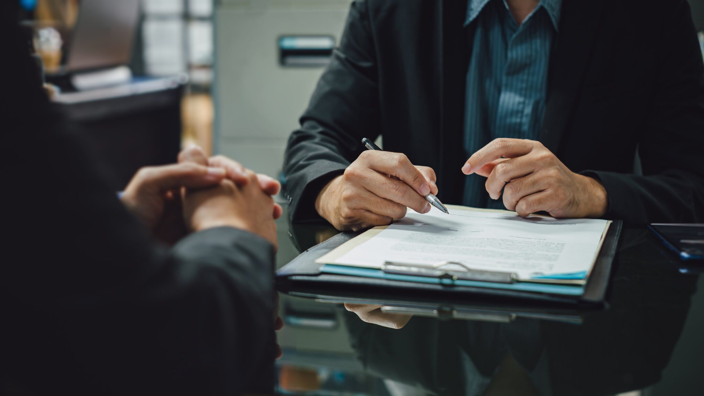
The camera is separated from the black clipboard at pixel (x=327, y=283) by 54.1cm.
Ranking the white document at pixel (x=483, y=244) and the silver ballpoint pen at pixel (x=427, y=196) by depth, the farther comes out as the silver ballpoint pen.
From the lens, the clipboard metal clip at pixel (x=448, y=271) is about 52.0cm away.
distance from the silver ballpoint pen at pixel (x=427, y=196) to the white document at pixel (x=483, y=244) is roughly 11.2cm
